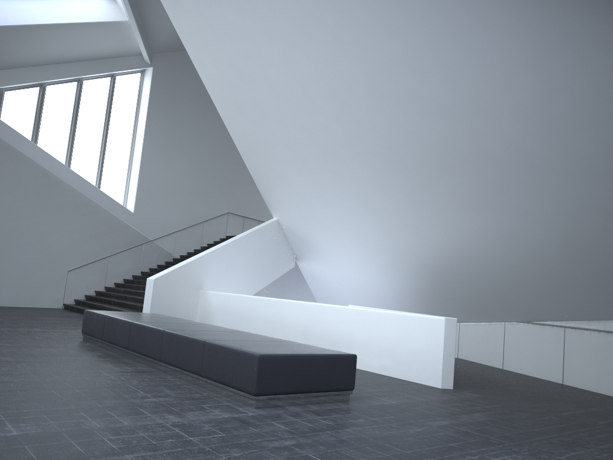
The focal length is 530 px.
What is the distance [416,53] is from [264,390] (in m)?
5.59

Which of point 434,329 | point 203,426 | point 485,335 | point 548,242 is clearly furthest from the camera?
point 485,335

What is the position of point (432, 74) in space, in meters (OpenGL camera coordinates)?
(1.98, 2.44, -8.33)

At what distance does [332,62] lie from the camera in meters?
9.93

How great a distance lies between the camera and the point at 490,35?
709 cm

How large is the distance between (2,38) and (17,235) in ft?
19.2

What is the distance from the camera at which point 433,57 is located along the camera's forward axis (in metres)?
8.07

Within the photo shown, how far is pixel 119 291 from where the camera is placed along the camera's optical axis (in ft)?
59.8

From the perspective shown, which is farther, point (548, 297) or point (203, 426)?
point (548, 297)

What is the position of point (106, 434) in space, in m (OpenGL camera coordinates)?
(-1.58, -1.61, -4.19)

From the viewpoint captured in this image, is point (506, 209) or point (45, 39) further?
point (45, 39)

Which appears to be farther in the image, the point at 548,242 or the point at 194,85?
the point at 194,85

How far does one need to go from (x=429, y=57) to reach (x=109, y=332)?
6821mm

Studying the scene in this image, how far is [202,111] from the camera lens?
23.2 meters

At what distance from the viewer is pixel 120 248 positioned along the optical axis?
19.8m

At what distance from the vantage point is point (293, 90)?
11.6 m

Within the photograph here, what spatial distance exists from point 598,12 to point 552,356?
702cm

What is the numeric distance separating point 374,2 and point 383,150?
3.25 metres

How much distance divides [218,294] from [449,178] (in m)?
6.80

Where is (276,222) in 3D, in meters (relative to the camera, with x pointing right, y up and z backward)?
(-1.02, 0.26, -18.19)

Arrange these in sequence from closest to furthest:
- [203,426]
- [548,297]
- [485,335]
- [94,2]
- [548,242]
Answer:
[203,426] < [548,242] < [548,297] < [485,335] < [94,2]

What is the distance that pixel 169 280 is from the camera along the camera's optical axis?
527 inches

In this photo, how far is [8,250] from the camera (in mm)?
16520
